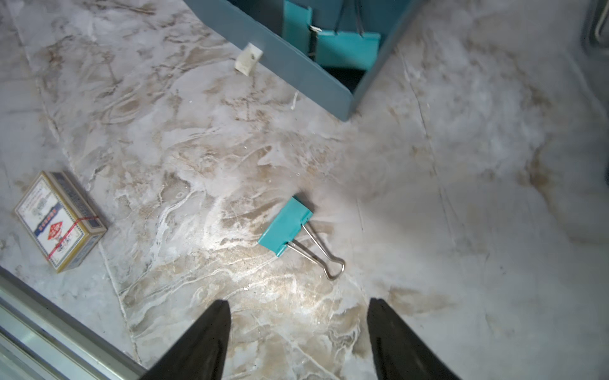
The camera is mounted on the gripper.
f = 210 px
camera-to-loose teal clip located at (285, 226) distance - 19.2 cm
estimated depth of the table located at (461, 164) - 18.3 cm
closest between pixel (179, 349) and pixel (182, 294) - pixel (179, 349)
less depth (pixel (422, 72) vs pixel (106, 179)) - pixel (422, 72)
pixel (182, 294) ↔ the loose teal clip located at (285, 226) distance - 13.4 cm
sensor-to-pixel (235, 165) distance - 21.4 cm
